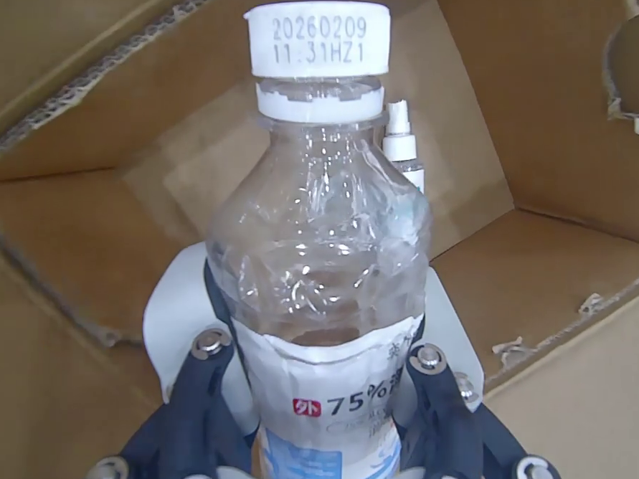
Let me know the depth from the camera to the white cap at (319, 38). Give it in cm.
The camera sees the white cap at (319, 38) at a depth of 6.9 cm.
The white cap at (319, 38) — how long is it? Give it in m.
At full length, the white cap at (319, 38) measures close to 0.031 m.
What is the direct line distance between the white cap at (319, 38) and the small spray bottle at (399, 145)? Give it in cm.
The 3D distance between the white cap at (319, 38) and the small spray bottle at (399, 145) comes to 14.5 cm.
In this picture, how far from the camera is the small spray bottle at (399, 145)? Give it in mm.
Seen from the camera, the small spray bottle at (399, 145) lies at a depth of 204 mm.
